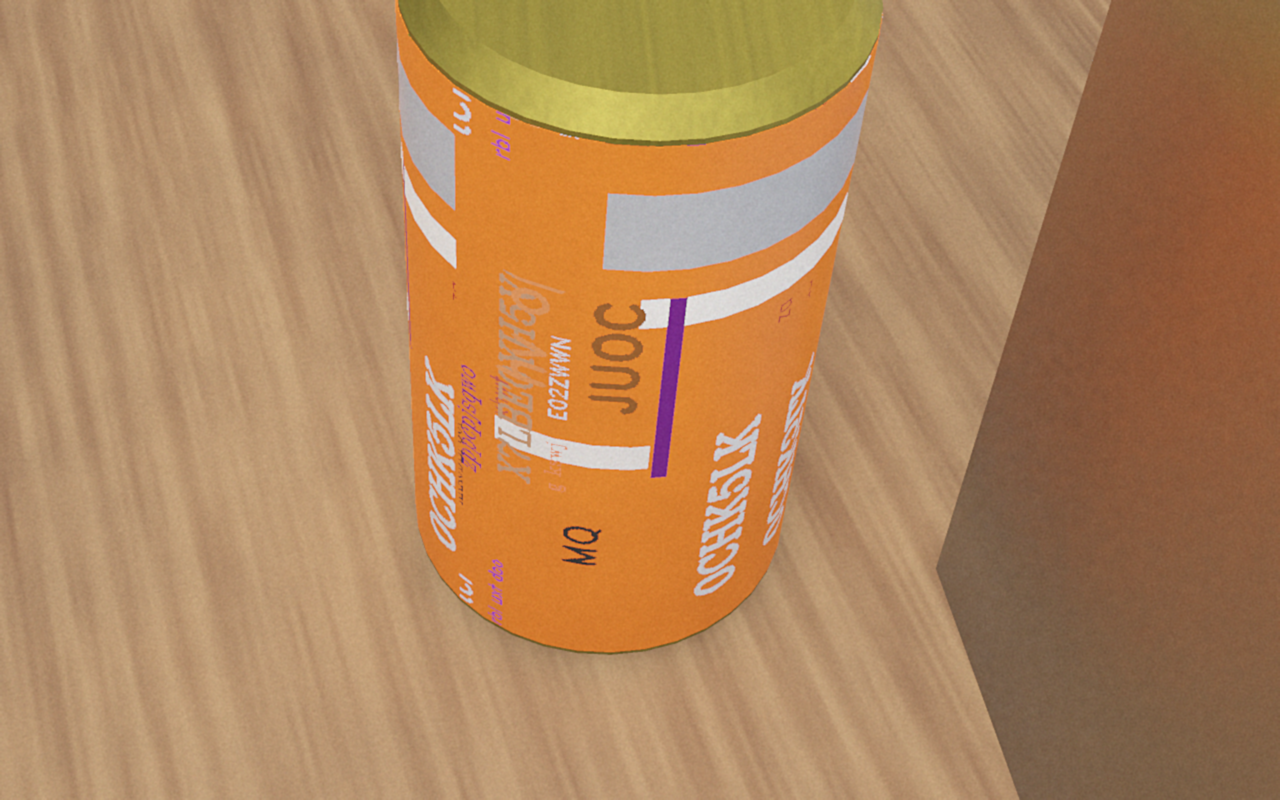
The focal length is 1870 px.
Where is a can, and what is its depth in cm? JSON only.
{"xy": [618, 295], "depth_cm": 25.2}
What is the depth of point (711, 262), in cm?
25.0
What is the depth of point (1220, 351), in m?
0.224
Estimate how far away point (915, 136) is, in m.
0.418
